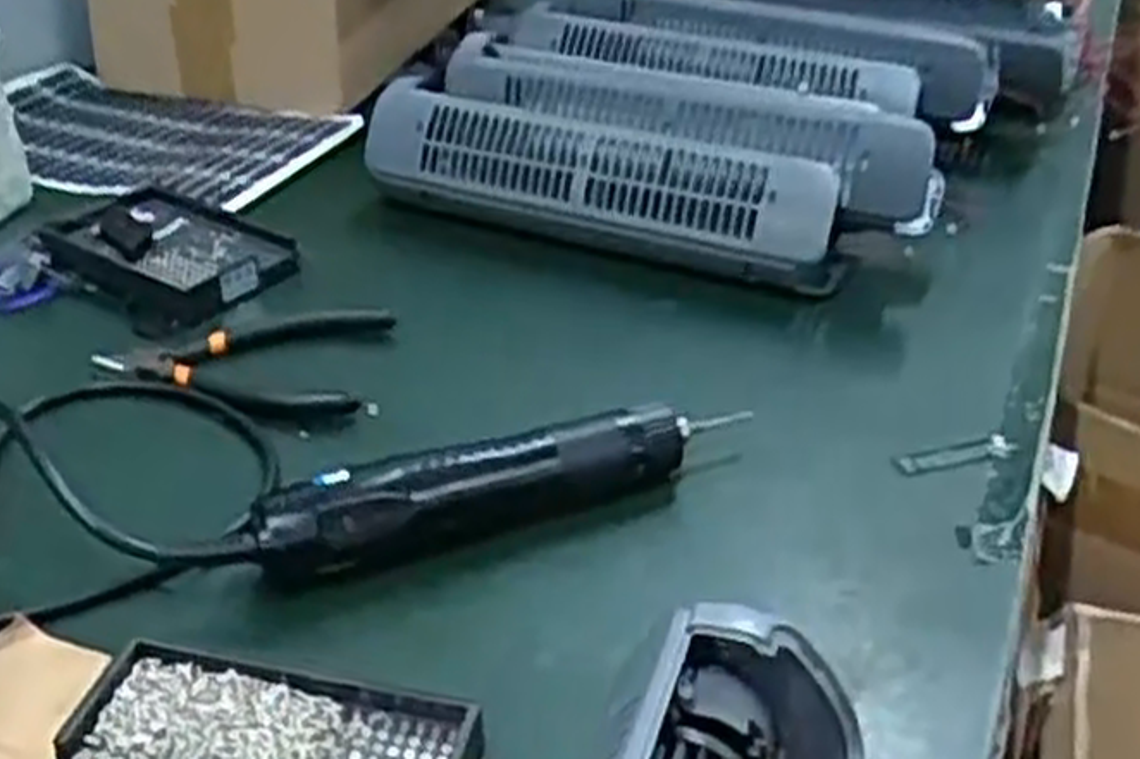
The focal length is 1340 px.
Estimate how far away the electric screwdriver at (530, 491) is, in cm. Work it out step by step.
Edges: (254, 531), (749, 419)
Physical size across the line of sight ≈ 22.7 cm
Size in pixels = √((749 − 254)² + (531 − 419)²) = 508 px
Depth = focal length × physical size / size in pixels = 1340 × 22.7 / 508 = 59.9 cm
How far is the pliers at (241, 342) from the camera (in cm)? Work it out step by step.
Edges: (102, 371), (397, 321)
Physical size across the line of sight ≈ 16.6 cm
Size in pixels = √((397 − 102)² + (371 − 321)²) = 299 px
Depth = focal length × physical size / size in pixels = 1340 × 16.6 / 299 = 74.4 cm
